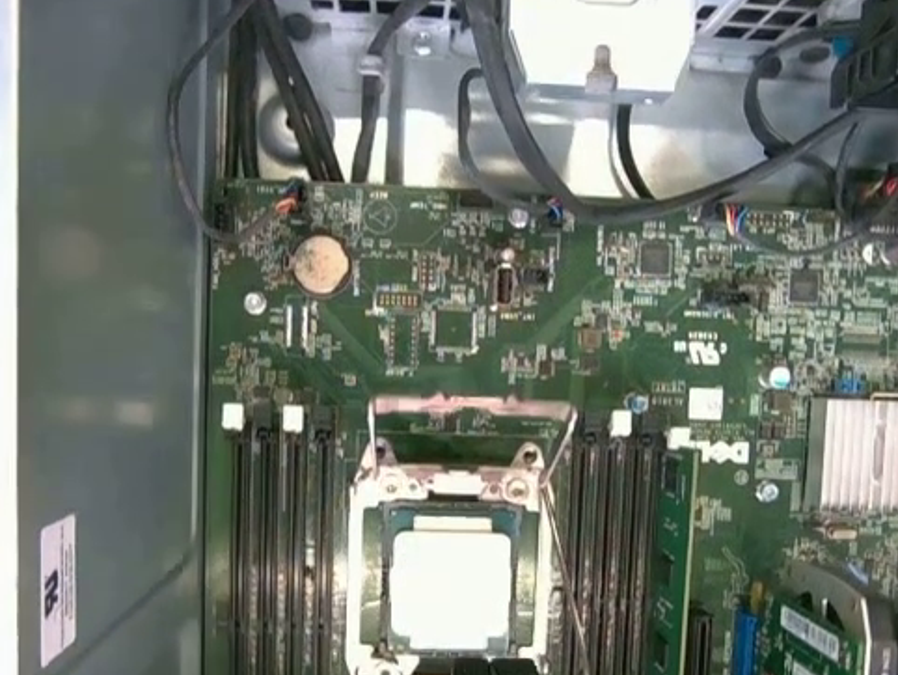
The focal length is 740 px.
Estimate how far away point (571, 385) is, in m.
0.277
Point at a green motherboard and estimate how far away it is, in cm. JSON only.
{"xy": [470, 304], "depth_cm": 27.3}
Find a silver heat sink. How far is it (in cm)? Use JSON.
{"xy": [874, 452], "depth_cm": 27.6}
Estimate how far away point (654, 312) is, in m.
0.277
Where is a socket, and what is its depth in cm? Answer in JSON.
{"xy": [451, 584], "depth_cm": 27.2}
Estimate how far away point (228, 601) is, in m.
0.274
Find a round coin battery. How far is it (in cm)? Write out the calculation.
Position in the image: (317, 261)
Opposite edges: (307, 238), (335, 293)
Apparent span = √((335 − 307)² + (293 − 238)²) = 62 px
Physical span ≈ 2.2 cm
Distance from the camera = focal length × physical span ÷ apparent span = 740 × 2.2 ÷ 62 = 26.3 cm
